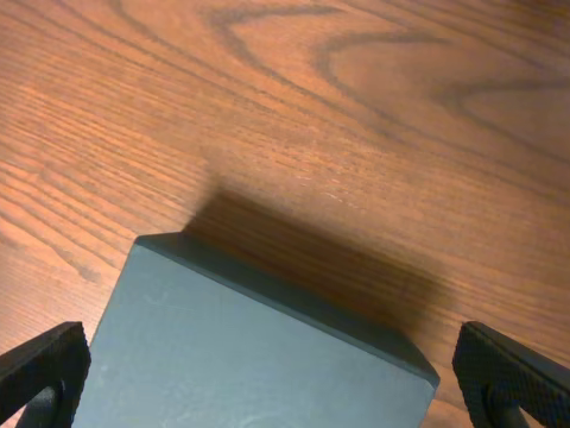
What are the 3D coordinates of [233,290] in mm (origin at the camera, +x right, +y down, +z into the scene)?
(-32, 47, 235)

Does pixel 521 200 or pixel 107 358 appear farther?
pixel 521 200

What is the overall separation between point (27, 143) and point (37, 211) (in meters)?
0.062

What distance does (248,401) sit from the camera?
0.234m

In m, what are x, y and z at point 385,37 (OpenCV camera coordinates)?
(0.080, -0.142, 0.311)

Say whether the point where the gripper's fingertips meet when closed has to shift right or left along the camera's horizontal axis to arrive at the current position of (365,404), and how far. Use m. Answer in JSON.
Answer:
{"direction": "right", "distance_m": 0.051}

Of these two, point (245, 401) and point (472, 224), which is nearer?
point (245, 401)

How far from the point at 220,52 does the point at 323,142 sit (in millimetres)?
116

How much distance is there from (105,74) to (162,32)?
0.204 ft

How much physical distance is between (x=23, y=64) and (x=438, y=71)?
36.2cm

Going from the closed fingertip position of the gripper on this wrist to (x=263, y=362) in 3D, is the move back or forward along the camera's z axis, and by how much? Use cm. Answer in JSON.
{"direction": "forward", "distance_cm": 13.8}

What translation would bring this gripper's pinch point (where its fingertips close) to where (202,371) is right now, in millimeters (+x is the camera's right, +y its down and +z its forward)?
(-47, 63, 142)

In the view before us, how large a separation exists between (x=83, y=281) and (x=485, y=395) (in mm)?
328

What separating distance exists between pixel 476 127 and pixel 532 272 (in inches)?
4.65

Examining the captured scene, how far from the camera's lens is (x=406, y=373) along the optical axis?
0.738 ft

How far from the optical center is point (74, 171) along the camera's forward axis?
0.331 metres

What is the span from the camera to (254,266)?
1.033 ft

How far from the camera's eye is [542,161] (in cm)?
30.0

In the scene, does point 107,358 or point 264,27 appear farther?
point 264,27

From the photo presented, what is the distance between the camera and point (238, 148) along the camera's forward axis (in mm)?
319

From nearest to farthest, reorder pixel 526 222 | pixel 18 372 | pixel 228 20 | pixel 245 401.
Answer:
pixel 18 372, pixel 245 401, pixel 526 222, pixel 228 20

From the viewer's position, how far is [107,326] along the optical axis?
0.789 feet

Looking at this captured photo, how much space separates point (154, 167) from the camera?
1.065ft

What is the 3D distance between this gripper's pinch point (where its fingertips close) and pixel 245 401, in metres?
0.162

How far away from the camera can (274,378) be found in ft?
0.762

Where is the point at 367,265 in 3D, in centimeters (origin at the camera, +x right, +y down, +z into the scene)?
(6.5, 4.1, 30.8)

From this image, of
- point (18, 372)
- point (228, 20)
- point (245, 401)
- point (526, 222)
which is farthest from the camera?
point (228, 20)
